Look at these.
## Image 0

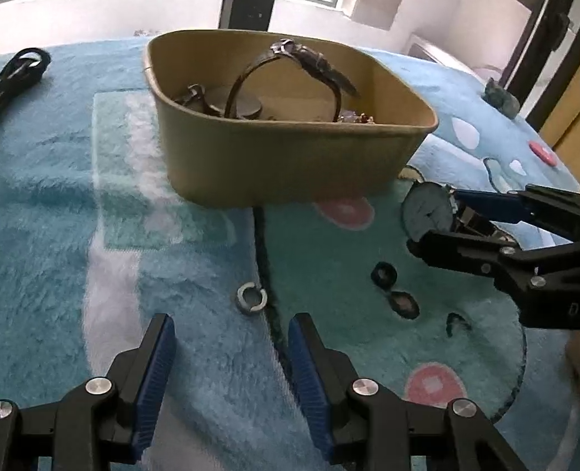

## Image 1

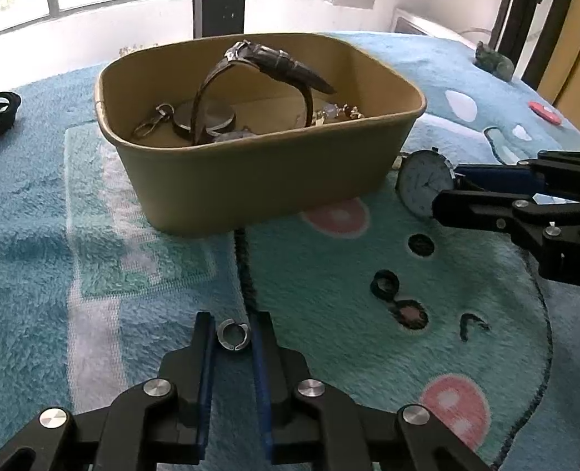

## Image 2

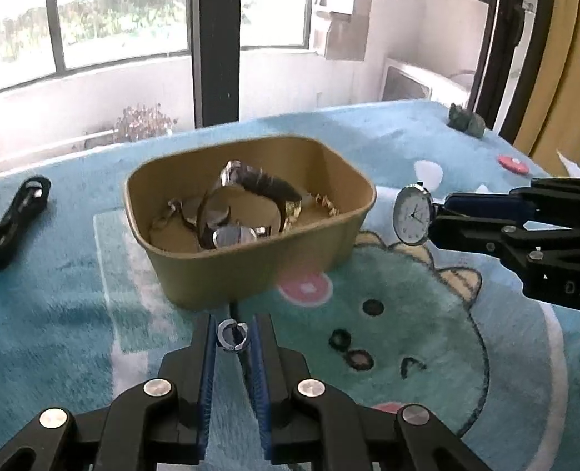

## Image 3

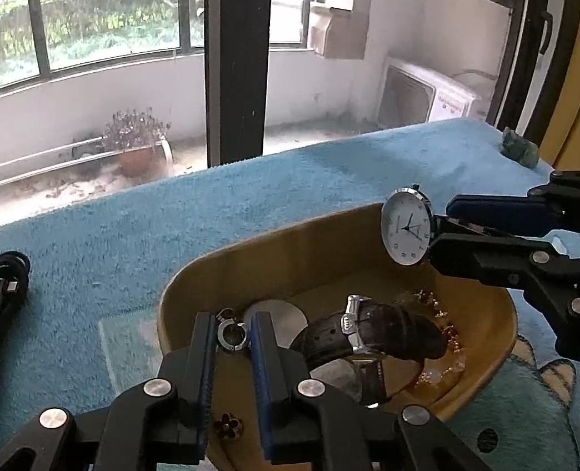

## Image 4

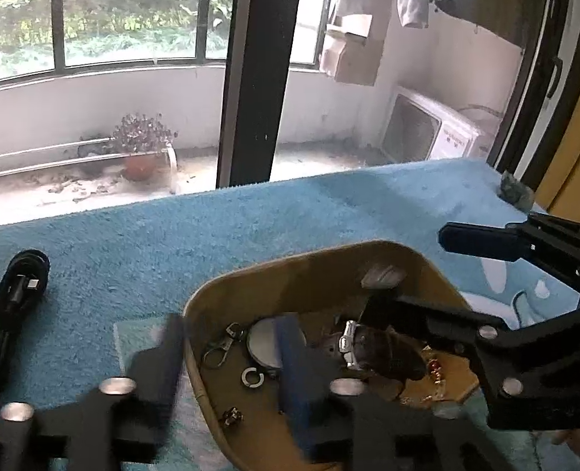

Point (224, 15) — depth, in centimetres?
146.0 centimetres

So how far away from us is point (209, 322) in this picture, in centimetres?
17.4 centimetres

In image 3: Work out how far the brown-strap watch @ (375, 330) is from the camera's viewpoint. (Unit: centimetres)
11.3 centimetres

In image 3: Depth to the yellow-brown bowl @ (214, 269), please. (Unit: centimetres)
15.4 centimetres

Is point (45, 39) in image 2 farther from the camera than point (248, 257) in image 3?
yes

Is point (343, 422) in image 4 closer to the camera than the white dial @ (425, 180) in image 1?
yes

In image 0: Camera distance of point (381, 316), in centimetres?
14.8 centimetres

